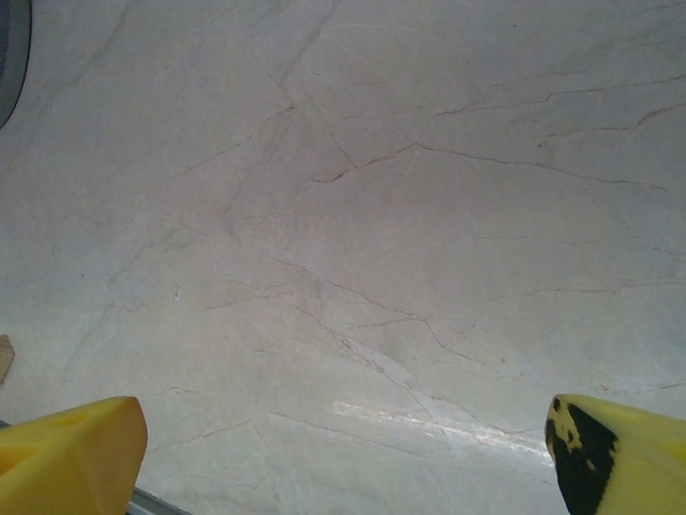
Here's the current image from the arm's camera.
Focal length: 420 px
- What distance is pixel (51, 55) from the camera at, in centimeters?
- About 40.0cm.
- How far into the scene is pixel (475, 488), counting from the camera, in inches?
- Approximately 7.7in.
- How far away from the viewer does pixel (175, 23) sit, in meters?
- Its depth is about 0.302m.
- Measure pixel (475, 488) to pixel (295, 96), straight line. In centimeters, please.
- approx 22.8cm
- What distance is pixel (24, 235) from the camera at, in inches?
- It's 17.5in away.
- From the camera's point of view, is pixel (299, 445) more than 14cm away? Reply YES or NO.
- YES
